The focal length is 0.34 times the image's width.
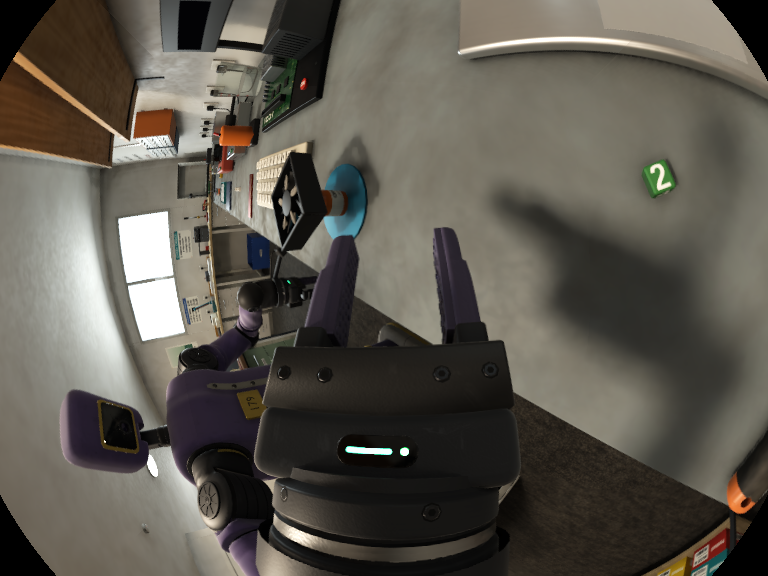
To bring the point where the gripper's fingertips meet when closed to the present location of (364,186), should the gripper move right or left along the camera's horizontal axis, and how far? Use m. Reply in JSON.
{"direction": "left", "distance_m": 0.026}

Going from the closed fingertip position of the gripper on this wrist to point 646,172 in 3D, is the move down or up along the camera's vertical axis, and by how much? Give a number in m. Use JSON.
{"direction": "up", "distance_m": 0.037}

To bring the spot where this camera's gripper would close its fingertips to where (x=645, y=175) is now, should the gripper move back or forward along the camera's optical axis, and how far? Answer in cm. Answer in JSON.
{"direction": "back", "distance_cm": 5.1}

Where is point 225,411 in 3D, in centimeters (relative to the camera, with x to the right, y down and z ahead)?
(-24.6, 19.1, 32.5)

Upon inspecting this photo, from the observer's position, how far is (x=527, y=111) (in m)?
0.130

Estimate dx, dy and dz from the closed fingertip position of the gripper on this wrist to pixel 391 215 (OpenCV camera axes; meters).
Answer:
(0.002, -0.049, 0.121)

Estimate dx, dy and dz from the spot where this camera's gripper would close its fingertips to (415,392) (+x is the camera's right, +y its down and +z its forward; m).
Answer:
(0.003, 0.048, -0.066)

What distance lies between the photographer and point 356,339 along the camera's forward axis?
6.483ft

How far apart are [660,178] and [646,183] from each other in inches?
0.47

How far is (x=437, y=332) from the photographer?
228 millimetres

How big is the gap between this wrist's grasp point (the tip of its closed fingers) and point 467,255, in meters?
0.087

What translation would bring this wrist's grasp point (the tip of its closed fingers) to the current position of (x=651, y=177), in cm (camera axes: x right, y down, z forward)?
(12.9, -3.4, -5.4)

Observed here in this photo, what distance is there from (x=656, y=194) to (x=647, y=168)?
1.4 centimetres

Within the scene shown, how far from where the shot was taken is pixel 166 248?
111.81 inches

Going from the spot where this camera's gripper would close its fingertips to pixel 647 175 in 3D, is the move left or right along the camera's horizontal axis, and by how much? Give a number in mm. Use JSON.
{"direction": "right", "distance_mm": 128}

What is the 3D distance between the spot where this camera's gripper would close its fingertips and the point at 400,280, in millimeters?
127

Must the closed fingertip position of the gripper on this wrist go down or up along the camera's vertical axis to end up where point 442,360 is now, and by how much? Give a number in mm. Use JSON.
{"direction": "down", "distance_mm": 41}

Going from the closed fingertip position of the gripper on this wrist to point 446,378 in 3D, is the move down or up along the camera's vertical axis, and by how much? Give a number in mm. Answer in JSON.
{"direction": "down", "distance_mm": 45}

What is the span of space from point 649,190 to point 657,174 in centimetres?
1.2

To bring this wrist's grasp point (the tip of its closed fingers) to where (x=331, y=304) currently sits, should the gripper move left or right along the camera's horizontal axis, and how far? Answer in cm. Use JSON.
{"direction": "left", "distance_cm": 2.5}
